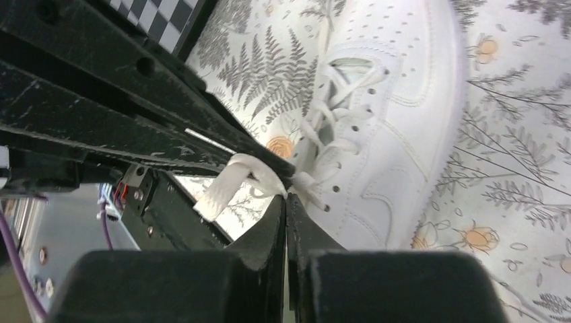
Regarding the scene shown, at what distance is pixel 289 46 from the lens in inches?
11.72

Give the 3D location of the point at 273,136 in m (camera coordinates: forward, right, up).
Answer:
(0.306, -0.016, 0.029)

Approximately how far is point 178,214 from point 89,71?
31.1cm

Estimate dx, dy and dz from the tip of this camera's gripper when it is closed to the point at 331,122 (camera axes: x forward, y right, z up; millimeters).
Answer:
(25, 27, 44)

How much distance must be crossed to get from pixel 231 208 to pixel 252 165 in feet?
0.71

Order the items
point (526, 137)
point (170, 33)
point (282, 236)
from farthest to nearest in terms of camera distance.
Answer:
point (170, 33) → point (526, 137) → point (282, 236)

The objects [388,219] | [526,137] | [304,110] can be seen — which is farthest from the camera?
[304,110]

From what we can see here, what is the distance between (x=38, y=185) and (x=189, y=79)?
0.31m

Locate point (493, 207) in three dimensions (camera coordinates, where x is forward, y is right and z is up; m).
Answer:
(0.198, 0.141, -0.029)

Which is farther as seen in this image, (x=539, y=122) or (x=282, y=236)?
(x=539, y=122)

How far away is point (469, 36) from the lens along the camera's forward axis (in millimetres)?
209

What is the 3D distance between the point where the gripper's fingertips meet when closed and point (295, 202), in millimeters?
20

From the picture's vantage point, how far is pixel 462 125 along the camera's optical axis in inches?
8.26

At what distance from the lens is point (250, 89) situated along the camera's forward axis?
32.6 centimetres

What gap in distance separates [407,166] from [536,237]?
0.326 ft

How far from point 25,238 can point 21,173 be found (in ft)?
1.93

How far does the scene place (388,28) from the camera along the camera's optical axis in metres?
0.18

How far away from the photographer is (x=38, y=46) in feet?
0.31

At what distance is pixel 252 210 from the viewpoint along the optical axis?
0.32m

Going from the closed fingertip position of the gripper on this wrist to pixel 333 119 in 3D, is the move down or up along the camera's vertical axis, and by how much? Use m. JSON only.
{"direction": "up", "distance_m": 0.045}

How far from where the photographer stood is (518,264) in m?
0.19

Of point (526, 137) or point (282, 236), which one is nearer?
point (282, 236)

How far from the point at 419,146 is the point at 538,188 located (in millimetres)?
85

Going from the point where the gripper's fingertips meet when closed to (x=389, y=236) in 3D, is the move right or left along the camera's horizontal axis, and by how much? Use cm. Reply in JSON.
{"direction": "right", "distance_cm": 6.1}

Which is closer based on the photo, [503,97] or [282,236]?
[282,236]

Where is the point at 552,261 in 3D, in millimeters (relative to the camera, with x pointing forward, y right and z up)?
(181, 166, -61)

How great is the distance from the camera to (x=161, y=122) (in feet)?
0.40
